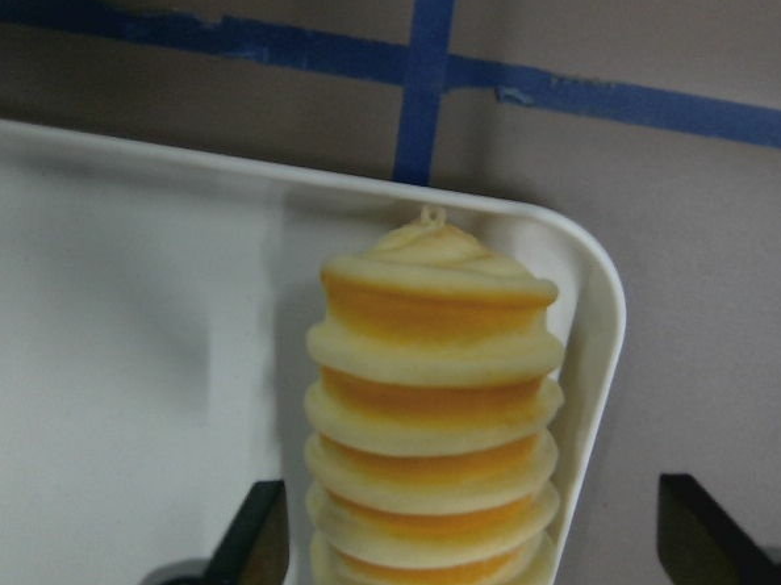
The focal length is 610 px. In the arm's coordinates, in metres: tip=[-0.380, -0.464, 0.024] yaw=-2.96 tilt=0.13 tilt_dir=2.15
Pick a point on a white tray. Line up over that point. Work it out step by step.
White tray: pixel (162, 297)
Going straight down, the gripper lands at: (468, 490)
Error right in the image ~ -0.082 m
Error up in the image ~ 0.049 m
Image right, in the arm's axes = (cos(yaw), sin(yaw)) = (cos(-2.96), sin(-2.96)) = (-0.984, -0.181)
Image up, in the arm's axes = (-sin(yaw), cos(yaw)) = (0.181, -0.984)
Move = error right * image right + error up * image up = -0.082 * (-0.984, -0.181) + 0.049 * (0.181, -0.984) = (0.090, -0.033) m
Goal = tip + move = (-0.380, -0.464) + (0.090, -0.033) = (-0.290, -0.497) m
Length of the move = sqrt(0.090**2 + (-0.033)**2) = 0.096 m
Already lined up (within 0.02 m)? 0.096 >= 0.02, so no
